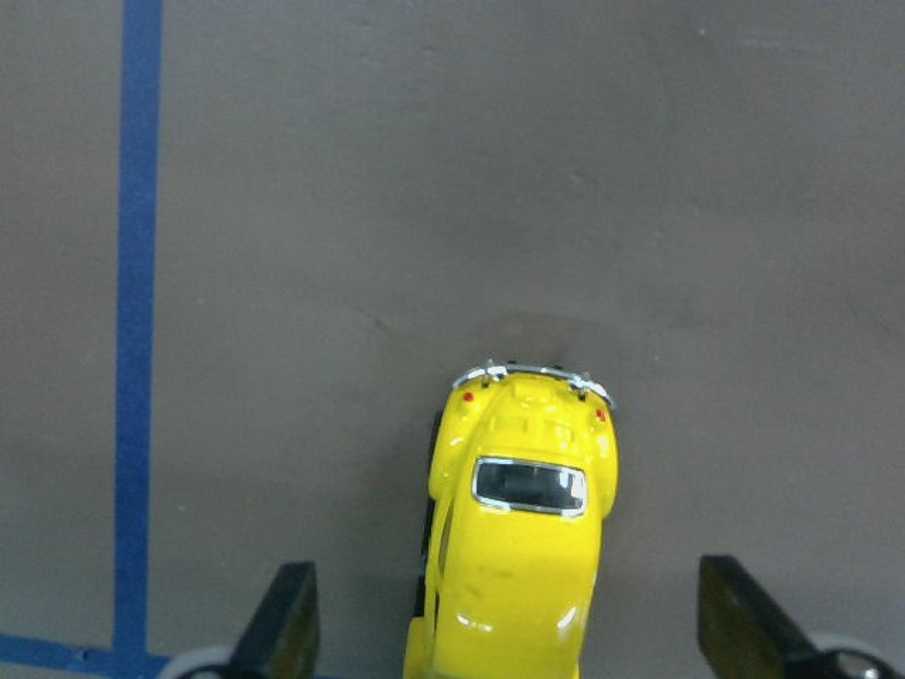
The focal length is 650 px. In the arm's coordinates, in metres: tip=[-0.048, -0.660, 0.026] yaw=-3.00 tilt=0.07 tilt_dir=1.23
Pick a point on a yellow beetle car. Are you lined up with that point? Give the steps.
Yellow beetle car: pixel (526, 459)
Where the gripper would land: (505, 581)
Error right in the picture ≈ 0.005 m
Error up in the picture ≈ 0.032 m
Picture right, in the arm's axes = (cos(yaw), sin(yaw)) = (cos(-3.00), sin(-3.00)) = (-0.990, -0.141)
Picture up, in the arm's axes = (-sin(yaw), cos(yaw)) = (0.141, -0.990)
Move = error right × picture right + error up × picture up = 0.005 × (-0.990, -0.141) + 0.032 × (0.141, -0.990) = (0.000, -0.032) m
New position = tip + move = (-0.048, -0.660) + (0.000, -0.032) = (-0.048, -0.692) m
Distance to move = √(0.000² + (-0.032)²) = 0.032 m
Lined up (within 0.02 m)? 0.032 ≥ 0.02, so no
